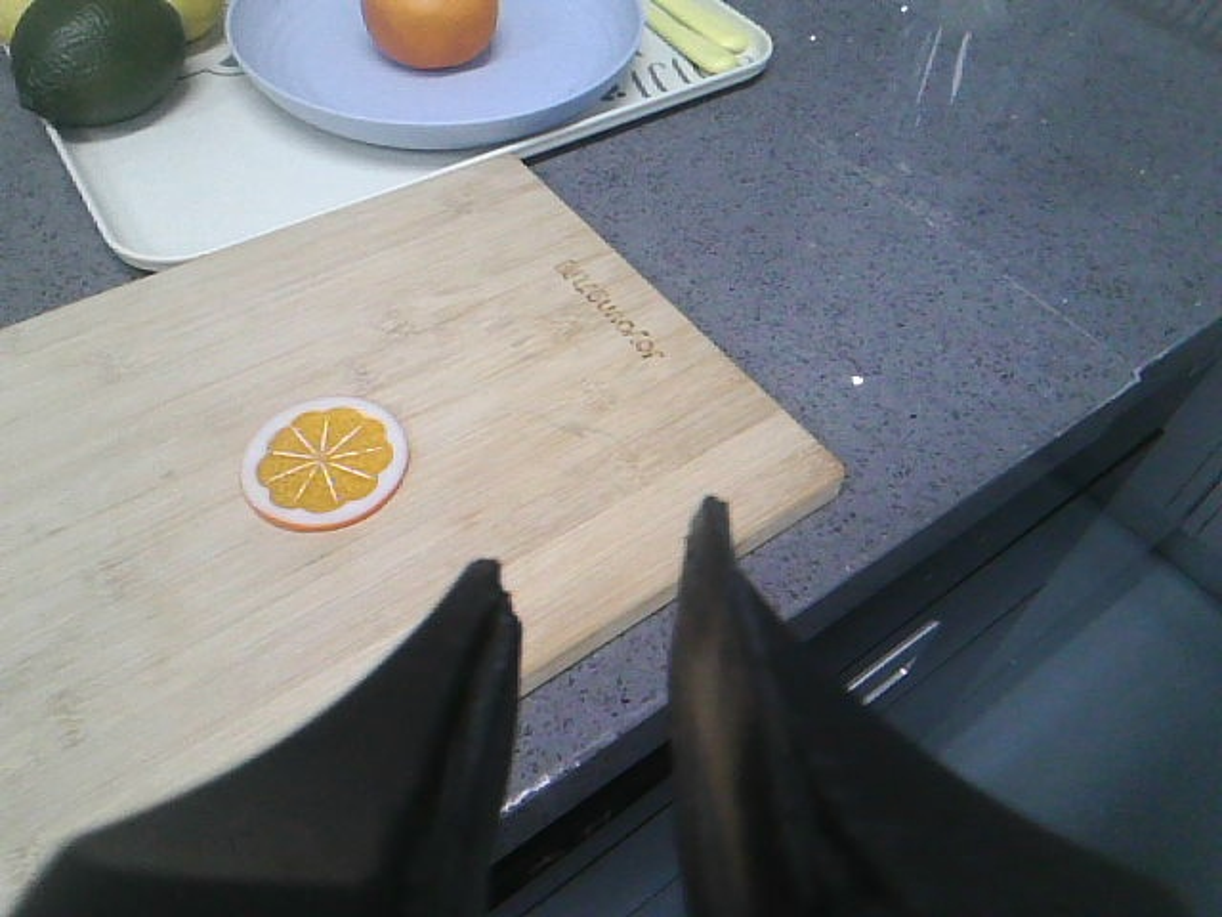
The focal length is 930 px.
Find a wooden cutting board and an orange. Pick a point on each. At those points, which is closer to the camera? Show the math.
Wooden cutting board: at (180, 629), depth ≈ 29.6 cm
Orange: at (417, 33), depth ≈ 49.4 cm
Depths: 29.6 < 49.4
Answer: wooden cutting board
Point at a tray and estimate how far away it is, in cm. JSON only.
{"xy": [180, 182], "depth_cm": 45.9}
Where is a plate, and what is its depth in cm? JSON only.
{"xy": [558, 52], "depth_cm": 54.9}
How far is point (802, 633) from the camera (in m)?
0.338
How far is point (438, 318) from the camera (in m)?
0.392
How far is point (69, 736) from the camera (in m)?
0.274
